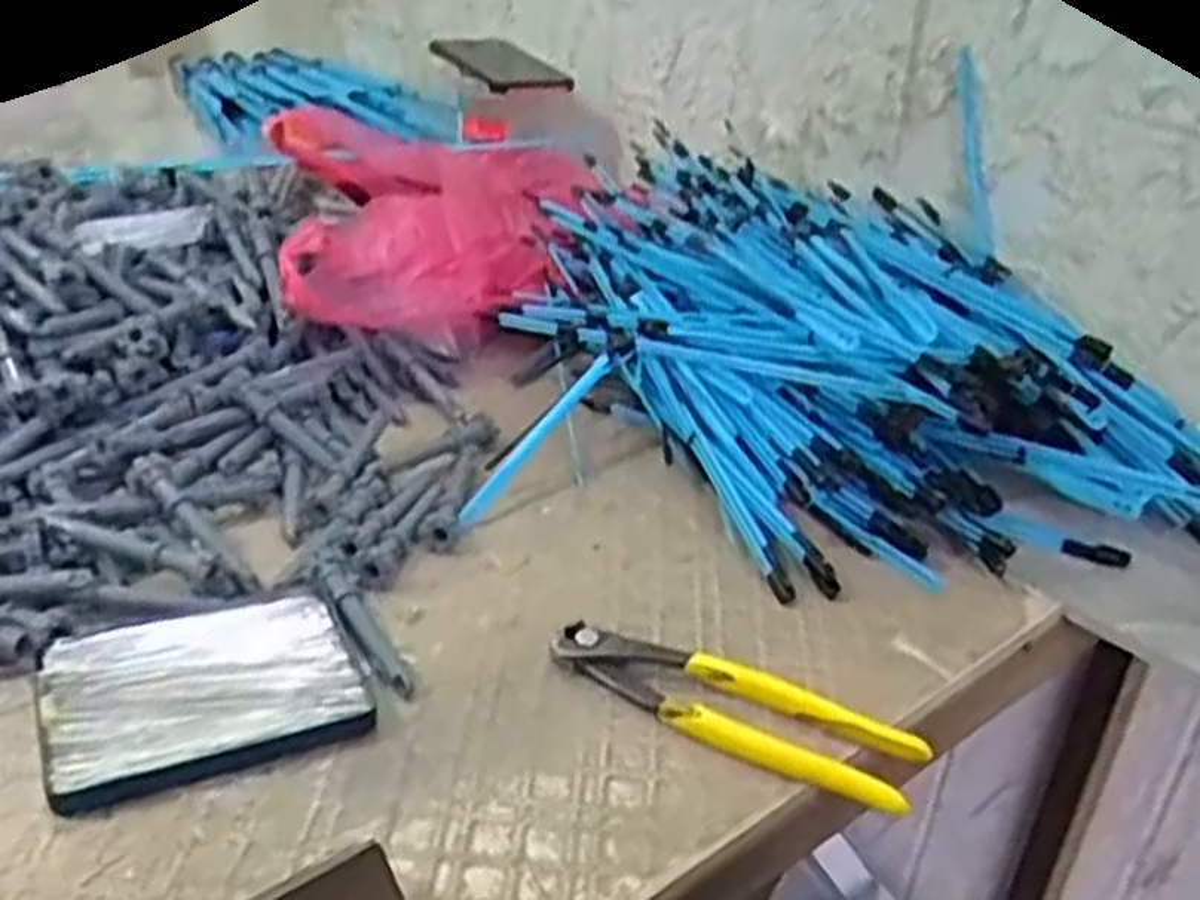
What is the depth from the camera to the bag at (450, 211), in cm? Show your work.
Edges: (264, 132), (598, 190)
Actual size across the view ≈ 24.9 cm
Size in the image = sqrt((598 - 264)^2 + (190 - 132)^2) = 339 px
Focal length ≈ 1160 px
Depth = focal length * actual size / size in the image = 1160 * 24.9 / 339 = 85.2 cm
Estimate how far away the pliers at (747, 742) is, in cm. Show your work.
Edges: (553, 657), (908, 800)
Actual size across the view ≈ 16.5 cm
Size in the image = sqrt((908 - 553)^2 + (800 - 657)^2) = 383 px
Depth = focal length * actual size / size in the image = 1160 * 16.5 / 383 = 50.0 cm
